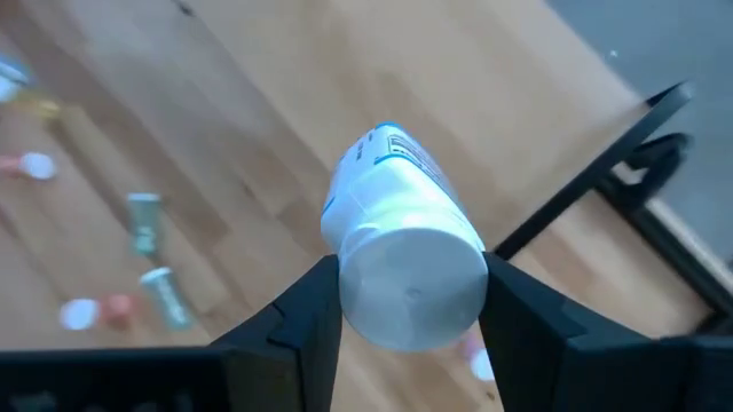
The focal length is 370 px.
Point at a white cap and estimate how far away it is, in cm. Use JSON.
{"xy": [80, 310], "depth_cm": 38.6}
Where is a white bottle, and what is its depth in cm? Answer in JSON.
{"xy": [401, 235], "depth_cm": 8.8}
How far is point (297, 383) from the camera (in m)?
0.063
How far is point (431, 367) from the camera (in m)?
0.385
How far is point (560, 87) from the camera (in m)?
0.256
